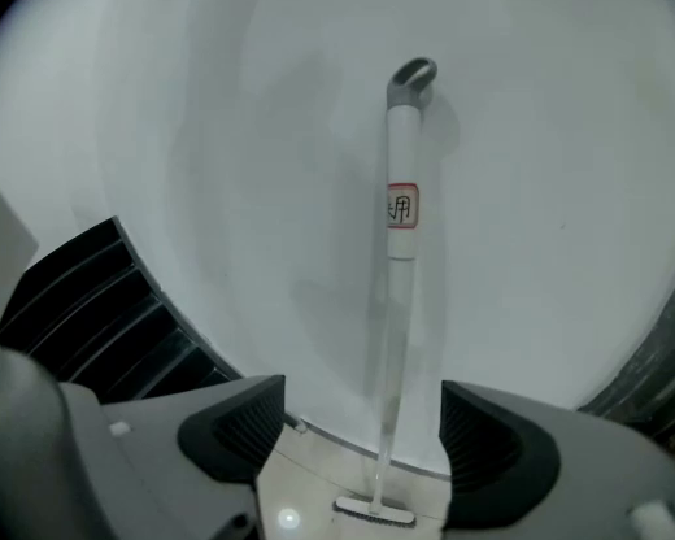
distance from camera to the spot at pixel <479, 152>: 0.101 m
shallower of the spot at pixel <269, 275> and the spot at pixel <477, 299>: the spot at pixel <477, 299>
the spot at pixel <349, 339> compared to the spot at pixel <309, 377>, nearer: the spot at pixel <349, 339>
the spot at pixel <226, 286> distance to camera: 0.354 m
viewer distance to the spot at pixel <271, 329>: 0.333 m
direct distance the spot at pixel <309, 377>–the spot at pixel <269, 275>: 0.213 m
